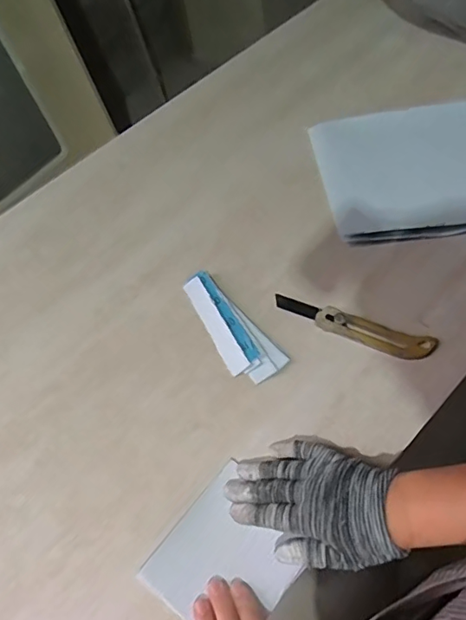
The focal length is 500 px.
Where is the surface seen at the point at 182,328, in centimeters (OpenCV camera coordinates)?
(-5.9, 2.2, 58.6)

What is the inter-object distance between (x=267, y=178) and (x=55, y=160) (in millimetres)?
1208

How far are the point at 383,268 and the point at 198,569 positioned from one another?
1.292 feet

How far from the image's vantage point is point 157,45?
1.990 meters

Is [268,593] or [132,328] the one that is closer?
[268,593]

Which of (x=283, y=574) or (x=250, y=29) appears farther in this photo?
(x=250, y=29)

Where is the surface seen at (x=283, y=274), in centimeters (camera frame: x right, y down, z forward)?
(6.2, -4.4, 61.3)

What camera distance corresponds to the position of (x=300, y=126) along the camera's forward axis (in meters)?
0.722

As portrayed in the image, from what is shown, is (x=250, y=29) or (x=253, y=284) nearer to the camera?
(x=253, y=284)

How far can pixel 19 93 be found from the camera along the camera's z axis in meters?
1.503

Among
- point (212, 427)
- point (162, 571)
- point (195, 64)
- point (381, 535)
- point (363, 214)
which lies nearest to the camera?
point (381, 535)

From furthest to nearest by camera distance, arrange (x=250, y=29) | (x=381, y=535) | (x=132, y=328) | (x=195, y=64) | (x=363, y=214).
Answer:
(x=195, y=64) > (x=250, y=29) > (x=363, y=214) > (x=132, y=328) > (x=381, y=535)

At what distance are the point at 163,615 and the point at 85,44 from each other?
5.825 feet

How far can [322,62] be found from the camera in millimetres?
793

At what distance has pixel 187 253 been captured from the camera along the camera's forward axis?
630 millimetres

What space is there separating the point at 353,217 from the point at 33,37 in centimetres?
118.0

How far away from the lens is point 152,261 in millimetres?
626

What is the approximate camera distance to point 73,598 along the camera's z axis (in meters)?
0.449

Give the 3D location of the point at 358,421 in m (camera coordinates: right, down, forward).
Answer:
(0.132, 0.118, 0.522)

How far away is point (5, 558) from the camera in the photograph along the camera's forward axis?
0.471 meters

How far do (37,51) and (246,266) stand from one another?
1.166 metres

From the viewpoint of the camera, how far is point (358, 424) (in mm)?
520

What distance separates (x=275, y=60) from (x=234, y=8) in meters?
1.125
